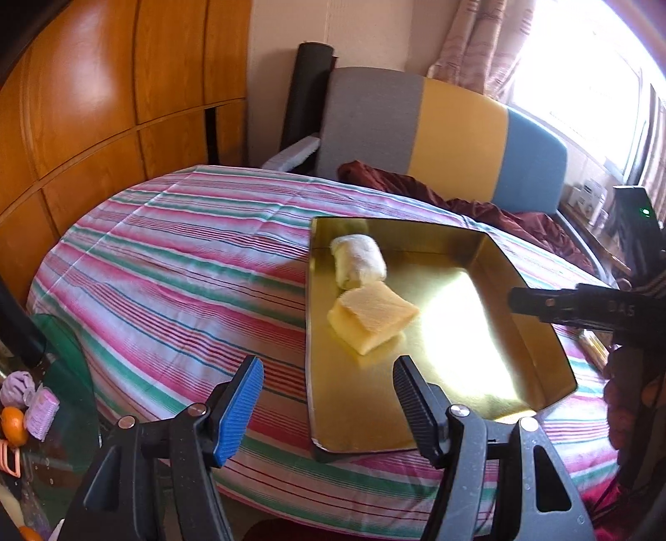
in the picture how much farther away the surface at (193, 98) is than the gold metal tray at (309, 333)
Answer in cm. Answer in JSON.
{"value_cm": 50.4}
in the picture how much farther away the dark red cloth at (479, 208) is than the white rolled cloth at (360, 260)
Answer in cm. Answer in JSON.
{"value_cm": 21.9}
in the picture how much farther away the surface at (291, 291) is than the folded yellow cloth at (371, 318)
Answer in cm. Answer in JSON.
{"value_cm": 7.2}
